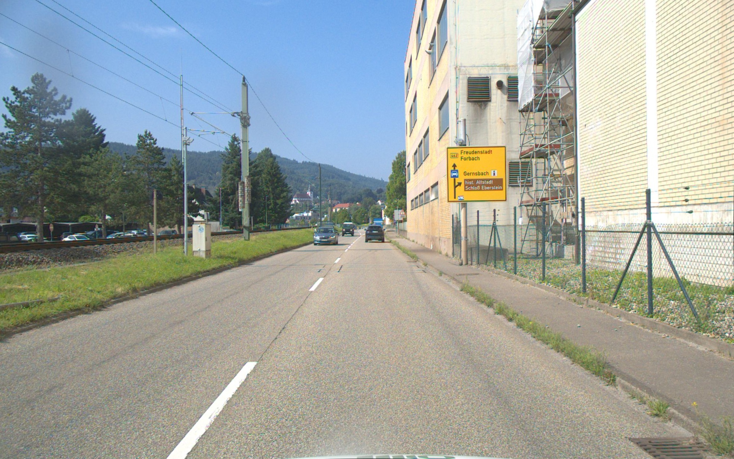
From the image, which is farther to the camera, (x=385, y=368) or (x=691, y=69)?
(x=691, y=69)

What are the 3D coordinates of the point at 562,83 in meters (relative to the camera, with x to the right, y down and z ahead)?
(7.62, -5.44, 24.88)

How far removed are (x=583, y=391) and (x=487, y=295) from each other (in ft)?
22.1

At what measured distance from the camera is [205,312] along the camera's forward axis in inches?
449

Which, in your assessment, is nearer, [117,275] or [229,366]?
[229,366]

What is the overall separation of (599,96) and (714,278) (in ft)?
22.2

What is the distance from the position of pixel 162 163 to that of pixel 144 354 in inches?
2653

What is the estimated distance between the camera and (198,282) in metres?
17.9

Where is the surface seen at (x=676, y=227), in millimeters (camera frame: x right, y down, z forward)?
(6017, 30, 12224)

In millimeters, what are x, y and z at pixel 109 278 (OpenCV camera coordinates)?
(-6633, 1258, 15552)

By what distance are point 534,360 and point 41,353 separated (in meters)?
6.21

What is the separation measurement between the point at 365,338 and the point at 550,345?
8.31ft

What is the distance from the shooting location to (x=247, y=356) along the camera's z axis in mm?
7712

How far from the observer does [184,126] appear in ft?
76.2

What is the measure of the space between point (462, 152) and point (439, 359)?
1634cm

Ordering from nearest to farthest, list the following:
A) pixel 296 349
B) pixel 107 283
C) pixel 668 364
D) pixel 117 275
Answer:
pixel 668 364
pixel 296 349
pixel 107 283
pixel 117 275

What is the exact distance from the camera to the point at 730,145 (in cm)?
1032

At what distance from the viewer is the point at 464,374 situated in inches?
267

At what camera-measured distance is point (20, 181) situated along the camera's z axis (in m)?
46.1

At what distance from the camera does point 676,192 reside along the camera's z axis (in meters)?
12.2

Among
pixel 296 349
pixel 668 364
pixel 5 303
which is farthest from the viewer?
pixel 5 303

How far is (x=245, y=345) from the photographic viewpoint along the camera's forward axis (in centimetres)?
831

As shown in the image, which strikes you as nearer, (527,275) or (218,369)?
(218,369)
